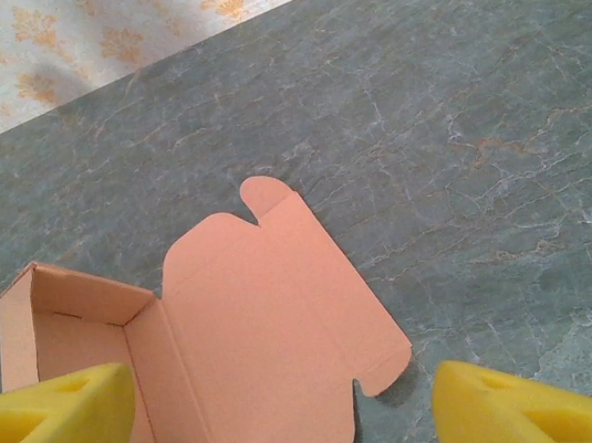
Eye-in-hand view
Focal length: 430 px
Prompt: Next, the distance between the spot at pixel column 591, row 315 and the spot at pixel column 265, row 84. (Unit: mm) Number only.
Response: 326

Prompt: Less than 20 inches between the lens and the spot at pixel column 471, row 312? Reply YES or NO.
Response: YES.

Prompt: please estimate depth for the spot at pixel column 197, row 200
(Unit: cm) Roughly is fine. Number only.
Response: 39

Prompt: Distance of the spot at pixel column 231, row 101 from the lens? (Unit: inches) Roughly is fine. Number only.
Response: 17

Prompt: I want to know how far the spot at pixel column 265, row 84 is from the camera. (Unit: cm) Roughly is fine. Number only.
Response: 42

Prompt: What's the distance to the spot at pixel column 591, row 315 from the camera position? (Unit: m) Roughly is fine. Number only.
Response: 0.23

